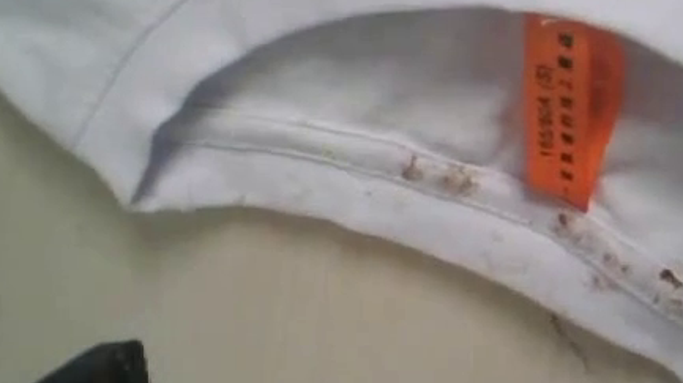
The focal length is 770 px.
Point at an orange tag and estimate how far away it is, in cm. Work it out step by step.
Pixel: (573, 109)
Edges: (522, 112), (617, 115)
Size in pixels = √((617 − 522)² + (115 − 112)²) = 95 px
Real size ≈ 2.1 cm
Depth = focal length × real size ÷ size in pixels = 770 × 2.1 ÷ 95 = 17.0 cm
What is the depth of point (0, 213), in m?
0.226
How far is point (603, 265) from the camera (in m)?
0.194
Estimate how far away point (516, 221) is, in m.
0.193
